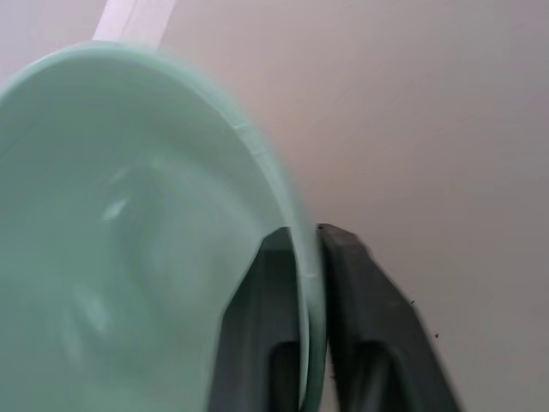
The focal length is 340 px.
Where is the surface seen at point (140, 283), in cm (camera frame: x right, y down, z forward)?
(-5.0, 2.9, 12.6)

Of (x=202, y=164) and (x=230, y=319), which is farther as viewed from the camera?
(x=202, y=164)

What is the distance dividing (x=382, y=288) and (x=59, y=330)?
4.98 inches

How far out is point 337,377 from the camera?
0.063 m

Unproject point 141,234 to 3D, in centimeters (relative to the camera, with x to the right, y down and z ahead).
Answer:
(-4.9, 1.0, 12.5)

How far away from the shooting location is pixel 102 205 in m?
0.126

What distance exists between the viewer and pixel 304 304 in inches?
2.72

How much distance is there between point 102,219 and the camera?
0.418 feet

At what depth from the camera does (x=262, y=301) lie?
0.202ft

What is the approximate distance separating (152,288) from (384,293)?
91 millimetres

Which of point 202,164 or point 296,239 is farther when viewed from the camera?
point 202,164

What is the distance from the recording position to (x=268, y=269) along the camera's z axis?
6.6cm

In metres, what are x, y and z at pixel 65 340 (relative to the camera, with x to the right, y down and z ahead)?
(-0.080, 0.051, 0.129)

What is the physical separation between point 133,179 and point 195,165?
0.027 metres

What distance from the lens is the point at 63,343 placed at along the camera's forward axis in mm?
129

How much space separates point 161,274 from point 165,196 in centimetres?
2.9

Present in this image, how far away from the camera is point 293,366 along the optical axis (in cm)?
6.0

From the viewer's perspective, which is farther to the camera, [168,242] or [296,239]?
[168,242]

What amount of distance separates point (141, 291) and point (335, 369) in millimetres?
87

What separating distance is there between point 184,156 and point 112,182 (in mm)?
34

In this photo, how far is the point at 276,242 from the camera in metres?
0.072
